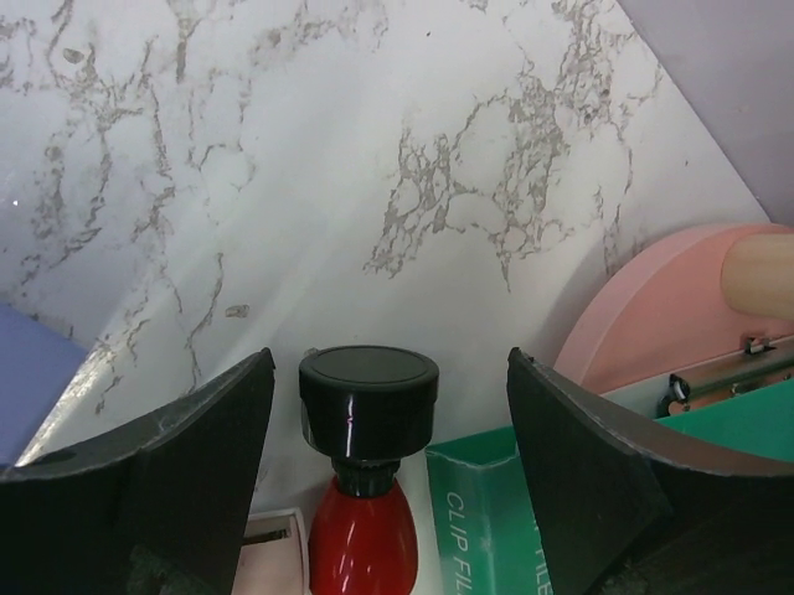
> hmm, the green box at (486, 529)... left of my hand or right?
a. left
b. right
b
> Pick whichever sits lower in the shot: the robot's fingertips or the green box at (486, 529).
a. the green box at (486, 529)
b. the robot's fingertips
a
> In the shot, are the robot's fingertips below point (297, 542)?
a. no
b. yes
a
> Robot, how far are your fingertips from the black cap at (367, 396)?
0.022 m
